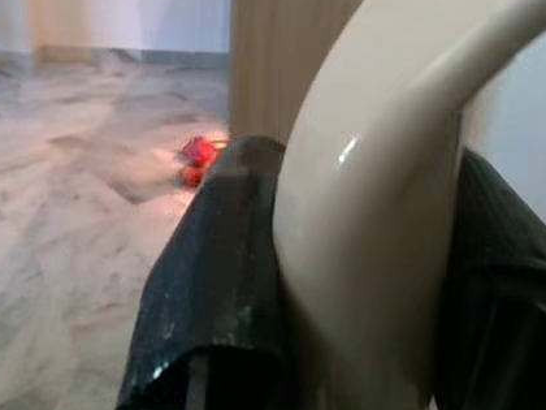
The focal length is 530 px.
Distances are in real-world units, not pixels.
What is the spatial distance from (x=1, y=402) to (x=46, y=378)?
3.25 inches

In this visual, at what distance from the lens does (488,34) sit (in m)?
0.071

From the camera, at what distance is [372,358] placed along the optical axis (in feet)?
0.212

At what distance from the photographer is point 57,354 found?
1099mm

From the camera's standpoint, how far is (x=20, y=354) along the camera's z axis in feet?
3.596

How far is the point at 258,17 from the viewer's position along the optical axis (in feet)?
2.846

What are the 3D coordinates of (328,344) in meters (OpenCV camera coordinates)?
(0.006, 0.016, 0.062)

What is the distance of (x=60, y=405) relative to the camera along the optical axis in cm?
98.7

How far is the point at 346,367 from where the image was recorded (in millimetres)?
65

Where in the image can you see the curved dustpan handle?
[408,175]

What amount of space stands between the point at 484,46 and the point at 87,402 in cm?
106.7

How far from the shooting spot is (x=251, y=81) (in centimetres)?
91.6

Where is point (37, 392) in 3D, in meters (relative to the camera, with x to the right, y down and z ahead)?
(-0.441, 0.348, 1.013)
